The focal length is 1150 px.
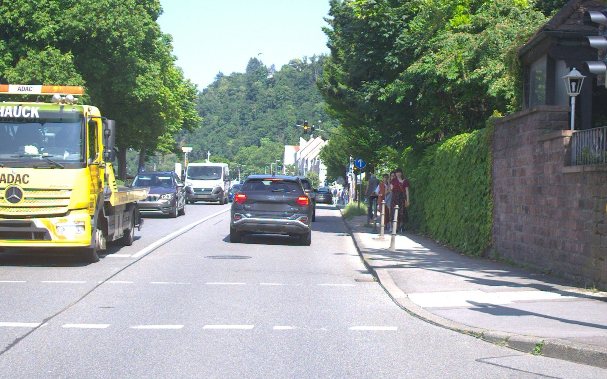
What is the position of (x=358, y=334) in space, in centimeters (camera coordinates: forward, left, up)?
(1053, -50, -132)

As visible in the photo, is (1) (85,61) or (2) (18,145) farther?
(1) (85,61)

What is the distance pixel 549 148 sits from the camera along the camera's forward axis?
1692 centimetres

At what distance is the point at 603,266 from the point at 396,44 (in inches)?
623

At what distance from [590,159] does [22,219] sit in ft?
28.1

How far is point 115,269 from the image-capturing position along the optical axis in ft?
58.5

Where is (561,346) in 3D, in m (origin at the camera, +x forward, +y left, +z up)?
(9.04, -2.02, -1.23)

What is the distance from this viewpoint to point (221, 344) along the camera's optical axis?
10.0 m

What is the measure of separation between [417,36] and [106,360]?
67.6 feet

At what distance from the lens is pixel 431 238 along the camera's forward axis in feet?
89.4

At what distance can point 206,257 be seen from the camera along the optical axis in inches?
806

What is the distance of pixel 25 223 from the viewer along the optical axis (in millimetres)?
17898

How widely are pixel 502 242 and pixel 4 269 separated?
8623mm

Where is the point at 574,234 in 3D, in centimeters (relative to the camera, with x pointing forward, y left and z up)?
(1535, -361, -59)

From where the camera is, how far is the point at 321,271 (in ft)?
59.3

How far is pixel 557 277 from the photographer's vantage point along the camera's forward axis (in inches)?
623

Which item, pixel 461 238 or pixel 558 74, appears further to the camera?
pixel 461 238

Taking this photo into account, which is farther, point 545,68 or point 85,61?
point 85,61

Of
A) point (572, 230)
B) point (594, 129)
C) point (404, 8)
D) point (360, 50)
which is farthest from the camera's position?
point (360, 50)

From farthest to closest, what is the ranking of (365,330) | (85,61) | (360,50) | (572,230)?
(85,61), (360,50), (572,230), (365,330)

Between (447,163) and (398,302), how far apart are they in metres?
13.8

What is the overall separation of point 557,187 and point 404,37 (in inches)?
519

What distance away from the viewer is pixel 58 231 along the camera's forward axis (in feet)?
58.6
